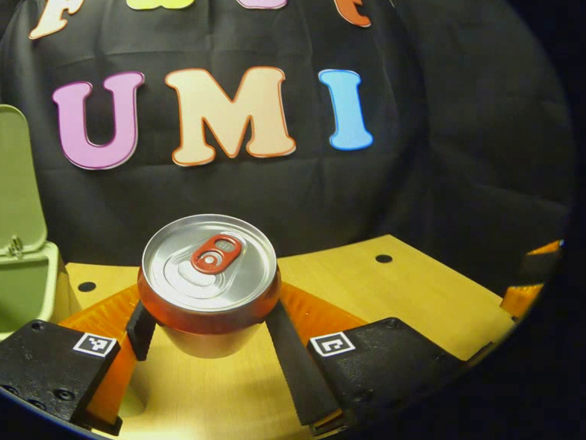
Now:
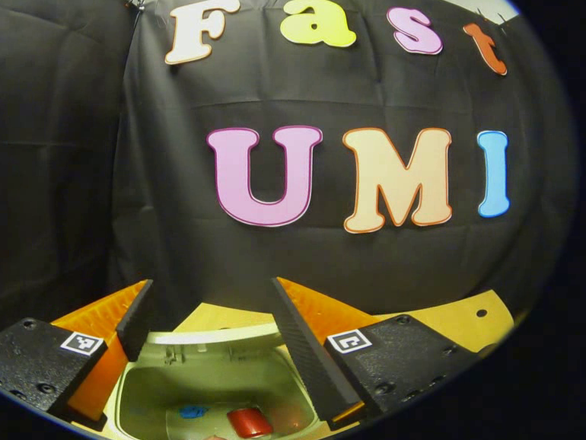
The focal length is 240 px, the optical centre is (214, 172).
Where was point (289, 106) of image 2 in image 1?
[121, 59]
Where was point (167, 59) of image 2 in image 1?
[31, 35]
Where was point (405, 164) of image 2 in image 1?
[230, 98]
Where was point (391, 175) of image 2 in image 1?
[216, 108]
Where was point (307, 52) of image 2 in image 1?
[145, 15]
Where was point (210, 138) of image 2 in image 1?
[54, 95]
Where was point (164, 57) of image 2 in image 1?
[29, 33]
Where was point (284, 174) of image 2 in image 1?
[113, 117]
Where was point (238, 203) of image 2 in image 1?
[77, 149]
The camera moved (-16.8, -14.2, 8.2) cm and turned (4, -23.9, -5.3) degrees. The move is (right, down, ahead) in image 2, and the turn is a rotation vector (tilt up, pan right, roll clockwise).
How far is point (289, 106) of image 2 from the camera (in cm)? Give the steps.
Match in image 1: (121, 59)
Lens distortion: too large to triangulate
Estimated depth ≈ 57.2 cm
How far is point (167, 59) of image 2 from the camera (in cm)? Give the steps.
Match in image 1: (31, 35)
Lens distortion: too large to triangulate
Estimated depth ≈ 69.8 cm
